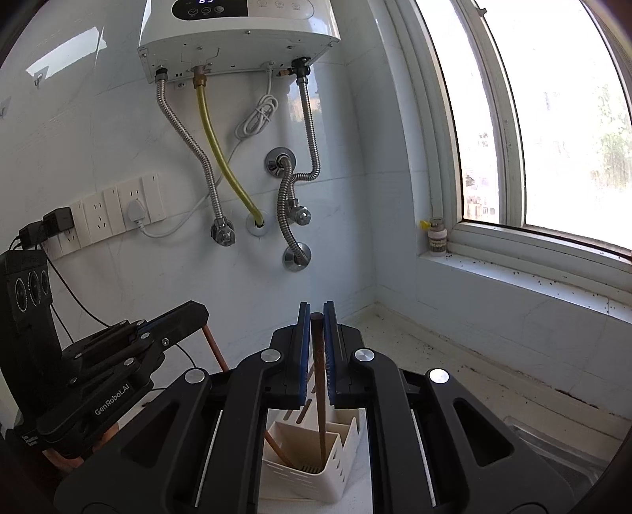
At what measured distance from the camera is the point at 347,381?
7.0cm

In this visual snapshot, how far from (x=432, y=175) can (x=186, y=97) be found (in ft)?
1.76

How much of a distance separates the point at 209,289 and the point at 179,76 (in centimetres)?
43.1

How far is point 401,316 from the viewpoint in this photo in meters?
0.60

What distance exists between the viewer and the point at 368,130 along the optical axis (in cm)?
51.9

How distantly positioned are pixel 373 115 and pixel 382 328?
0.54 meters

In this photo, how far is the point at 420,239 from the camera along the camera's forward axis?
0.50 metres

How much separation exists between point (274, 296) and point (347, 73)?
0.58m

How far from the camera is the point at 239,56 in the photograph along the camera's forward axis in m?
0.32

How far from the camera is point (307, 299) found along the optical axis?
57.4 centimetres

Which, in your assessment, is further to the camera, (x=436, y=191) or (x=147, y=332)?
(x=436, y=191)

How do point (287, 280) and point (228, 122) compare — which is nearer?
point (228, 122)

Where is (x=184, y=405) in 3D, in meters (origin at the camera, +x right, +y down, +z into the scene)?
(-0.036, 0.044, 0.050)

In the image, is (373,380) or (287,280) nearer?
(373,380)

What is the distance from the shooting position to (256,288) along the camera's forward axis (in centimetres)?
50.8

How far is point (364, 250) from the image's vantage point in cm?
62.6

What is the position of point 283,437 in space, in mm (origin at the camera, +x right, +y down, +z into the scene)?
(-38, 227, 227)
